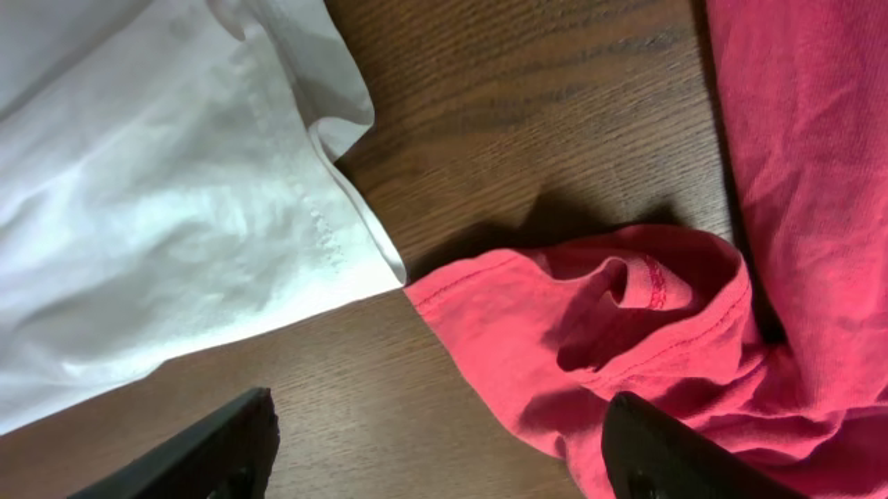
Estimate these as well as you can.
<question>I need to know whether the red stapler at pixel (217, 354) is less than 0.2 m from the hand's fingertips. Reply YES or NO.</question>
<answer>I don't see any red stapler in this image.</answer>
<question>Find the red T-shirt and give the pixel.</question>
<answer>(777, 208)</answer>
